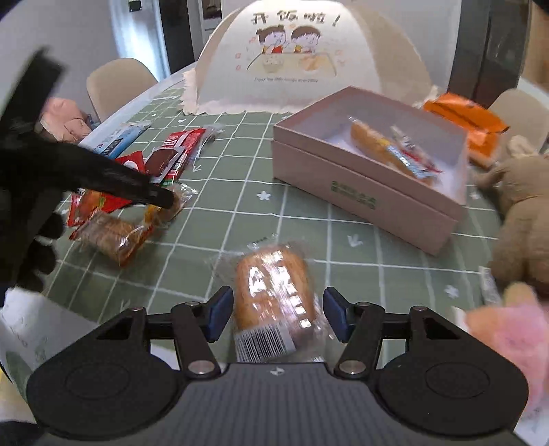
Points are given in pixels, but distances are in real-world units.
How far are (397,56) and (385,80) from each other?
5.87 inches

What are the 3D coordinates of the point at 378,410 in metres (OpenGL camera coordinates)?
(0.021, -0.036, -0.040)

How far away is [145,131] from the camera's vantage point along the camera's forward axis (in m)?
0.407

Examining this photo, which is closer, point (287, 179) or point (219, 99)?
point (287, 179)

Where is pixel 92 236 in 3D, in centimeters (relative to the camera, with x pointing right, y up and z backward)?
(-19.3, -0.5, -21.6)

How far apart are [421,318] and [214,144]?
1.138 feet

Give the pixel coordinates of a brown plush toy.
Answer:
[521,212]

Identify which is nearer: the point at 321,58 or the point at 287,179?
the point at 287,179

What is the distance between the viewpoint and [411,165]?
252mm

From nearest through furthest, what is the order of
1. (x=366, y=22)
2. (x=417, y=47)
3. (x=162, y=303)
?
(x=162, y=303) → (x=366, y=22) → (x=417, y=47)

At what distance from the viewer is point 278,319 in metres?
0.136

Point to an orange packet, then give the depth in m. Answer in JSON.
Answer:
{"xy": [464, 121], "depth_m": 0.307}

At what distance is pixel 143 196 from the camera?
0.173 m

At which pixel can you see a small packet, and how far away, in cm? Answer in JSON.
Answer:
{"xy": [390, 151], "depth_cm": 27.3}

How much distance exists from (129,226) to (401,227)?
26.4 cm

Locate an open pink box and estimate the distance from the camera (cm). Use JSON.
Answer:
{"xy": [371, 185], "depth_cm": 21.4}

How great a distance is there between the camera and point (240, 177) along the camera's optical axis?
0.294m

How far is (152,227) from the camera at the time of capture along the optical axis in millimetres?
243

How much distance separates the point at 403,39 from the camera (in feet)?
1.514

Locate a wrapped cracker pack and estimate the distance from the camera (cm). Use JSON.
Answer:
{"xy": [109, 237], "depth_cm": 21.5}

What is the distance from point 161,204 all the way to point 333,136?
0.858ft

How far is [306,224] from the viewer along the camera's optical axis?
0.805ft

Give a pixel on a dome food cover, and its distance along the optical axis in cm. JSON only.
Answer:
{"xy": [308, 61], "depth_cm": 38.7}
